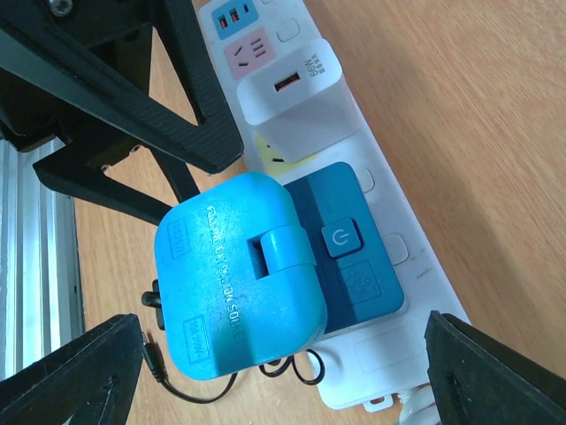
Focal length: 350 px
Suppose the long white socket at [409, 282] was the goal and the gripper had been traveling to the right as the camera sees it. Has it overshot or stopped short?
A) overshot B) stopped short
Answer: B
For someone standing in front of the camera and facing it, is the long white socket at [409, 282] to their left or right?
A) right B) left
Answer: B
